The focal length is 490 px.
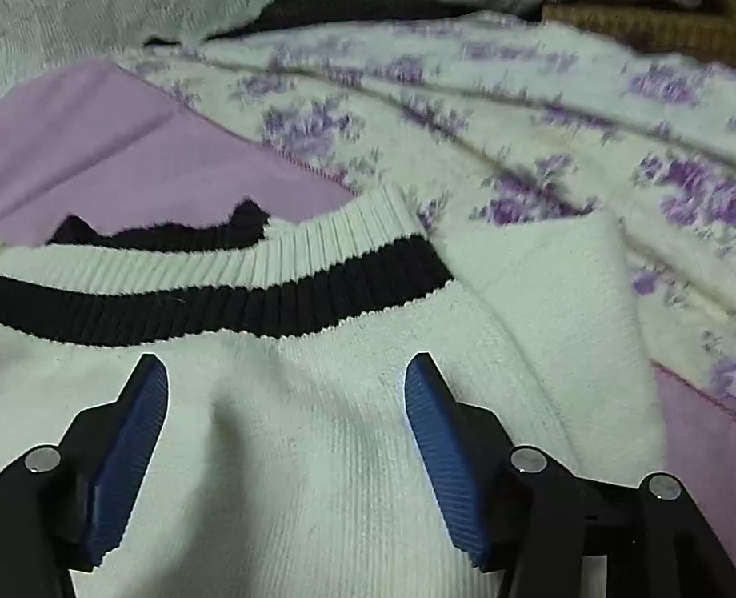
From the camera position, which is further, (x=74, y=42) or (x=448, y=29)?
(x=74, y=42)

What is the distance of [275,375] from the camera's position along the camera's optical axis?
0.475 ft

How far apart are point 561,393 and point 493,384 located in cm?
2.0

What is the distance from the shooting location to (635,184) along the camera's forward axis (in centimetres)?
19.4

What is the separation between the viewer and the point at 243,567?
0.338 ft

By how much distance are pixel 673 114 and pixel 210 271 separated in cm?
23.1

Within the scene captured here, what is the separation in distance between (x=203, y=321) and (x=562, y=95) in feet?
0.666

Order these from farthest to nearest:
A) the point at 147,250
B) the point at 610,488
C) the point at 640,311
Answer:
the point at 147,250 > the point at 640,311 > the point at 610,488

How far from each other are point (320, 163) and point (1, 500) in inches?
9.10

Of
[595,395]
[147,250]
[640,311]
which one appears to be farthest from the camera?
[147,250]

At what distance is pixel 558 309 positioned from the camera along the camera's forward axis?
145 millimetres

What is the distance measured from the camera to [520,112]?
23.4 centimetres

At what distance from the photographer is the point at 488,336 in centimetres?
14.4

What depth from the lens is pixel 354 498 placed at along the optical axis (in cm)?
11.3

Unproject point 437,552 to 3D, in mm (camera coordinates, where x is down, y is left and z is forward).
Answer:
(57, -17, 101)

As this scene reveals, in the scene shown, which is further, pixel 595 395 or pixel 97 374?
pixel 97 374

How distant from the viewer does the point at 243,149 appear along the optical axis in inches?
11.28

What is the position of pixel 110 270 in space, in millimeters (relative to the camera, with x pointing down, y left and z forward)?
(-11, 116, 202)

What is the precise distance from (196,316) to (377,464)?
9.2 centimetres

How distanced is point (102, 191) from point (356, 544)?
0.277 m

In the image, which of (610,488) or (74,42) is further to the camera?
(74,42)

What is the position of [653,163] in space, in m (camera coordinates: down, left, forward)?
(-0.056, -0.134, 0.193)

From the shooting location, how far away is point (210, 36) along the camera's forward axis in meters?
0.510
